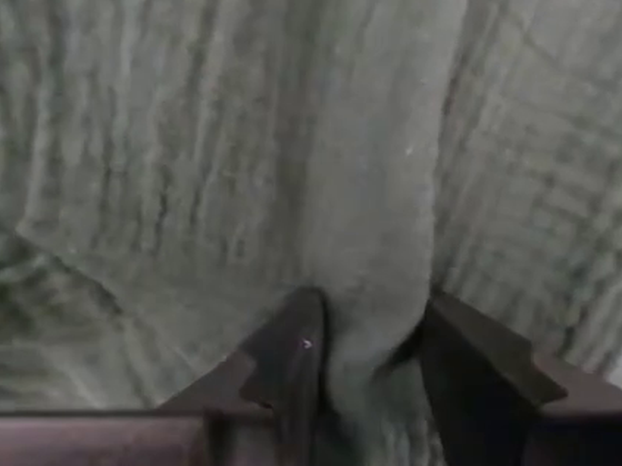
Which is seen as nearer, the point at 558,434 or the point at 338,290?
the point at 558,434

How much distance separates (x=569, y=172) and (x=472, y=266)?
27mm

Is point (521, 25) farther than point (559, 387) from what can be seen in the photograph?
Yes

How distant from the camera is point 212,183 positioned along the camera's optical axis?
10.6cm

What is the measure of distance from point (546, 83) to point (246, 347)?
0.073m

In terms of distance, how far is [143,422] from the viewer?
3.5cm

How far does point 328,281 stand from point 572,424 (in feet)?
0.201

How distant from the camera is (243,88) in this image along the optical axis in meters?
0.098

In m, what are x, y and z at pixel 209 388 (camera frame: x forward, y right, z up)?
(0.062, -0.013, -0.020)

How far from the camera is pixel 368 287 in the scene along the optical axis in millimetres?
102

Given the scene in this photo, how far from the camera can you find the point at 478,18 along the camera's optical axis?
0.085 metres

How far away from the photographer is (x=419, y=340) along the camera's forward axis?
0.103 metres

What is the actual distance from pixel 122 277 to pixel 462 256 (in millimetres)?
80

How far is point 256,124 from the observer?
102 mm

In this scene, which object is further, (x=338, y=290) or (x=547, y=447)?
(x=338, y=290)

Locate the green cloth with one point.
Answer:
(363, 319)

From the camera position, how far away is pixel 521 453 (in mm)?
61

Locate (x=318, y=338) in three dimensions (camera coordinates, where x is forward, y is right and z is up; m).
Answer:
(0.088, 0.001, -0.020)
